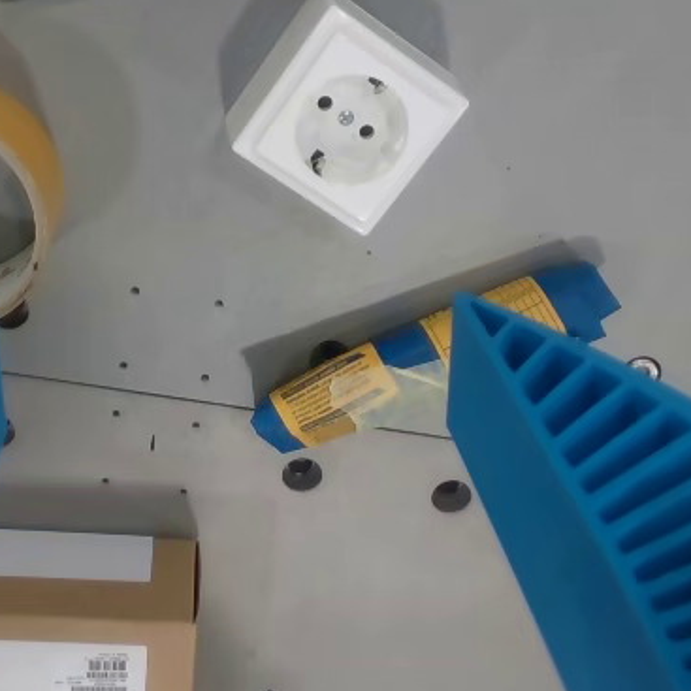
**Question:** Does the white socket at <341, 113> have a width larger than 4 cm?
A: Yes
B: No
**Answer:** A: Yes

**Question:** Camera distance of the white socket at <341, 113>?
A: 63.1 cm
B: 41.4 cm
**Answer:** B: 41.4 cm

